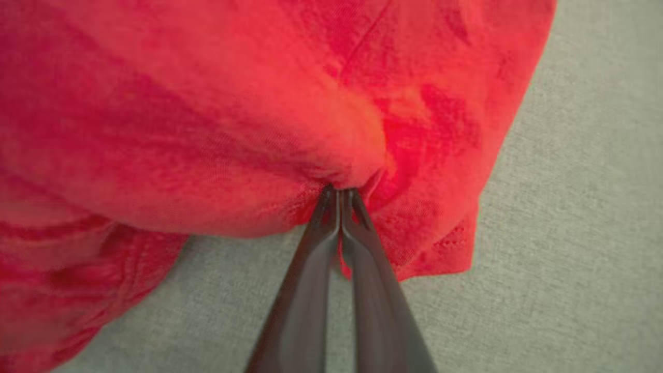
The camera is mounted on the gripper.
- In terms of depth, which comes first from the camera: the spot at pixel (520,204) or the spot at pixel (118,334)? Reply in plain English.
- The spot at pixel (118,334) is nearer the lens.
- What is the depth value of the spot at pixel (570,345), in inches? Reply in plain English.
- Close to 4.2 inches.
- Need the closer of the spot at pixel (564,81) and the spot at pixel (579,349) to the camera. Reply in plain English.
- The spot at pixel (579,349) is closer to the camera.
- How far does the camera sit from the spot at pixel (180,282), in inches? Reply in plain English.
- Roughly 3.6 inches.
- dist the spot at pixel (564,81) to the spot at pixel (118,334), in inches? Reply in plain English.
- They're about 9.2 inches apart.
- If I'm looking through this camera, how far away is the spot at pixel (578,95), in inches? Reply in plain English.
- Its depth is about 5.1 inches.
